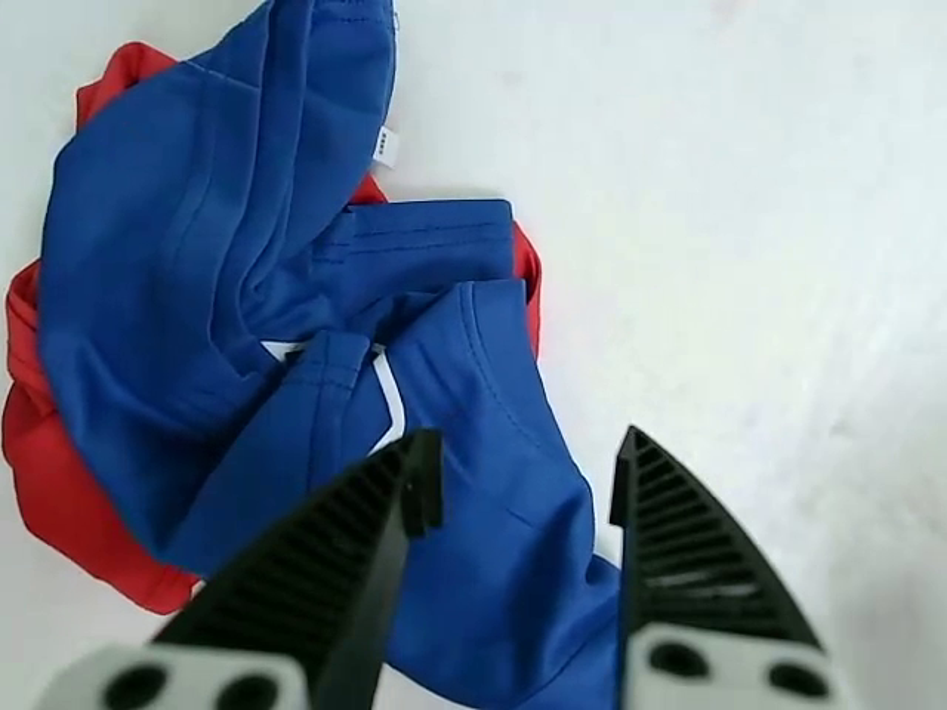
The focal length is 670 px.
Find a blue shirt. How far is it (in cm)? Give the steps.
Position in the image: (224, 224)
Endpoints: (85, 460), (526, 328)
Size in the image = √((526 − 85)² + (460 − 328)²) = 460 px
True size ≈ 13.9 cm
Depth = focal length × true size / size in the image = 670 × 13.9 / 460 = 20.2 cm
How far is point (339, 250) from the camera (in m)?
0.23
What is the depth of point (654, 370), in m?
0.24
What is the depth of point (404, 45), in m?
0.25
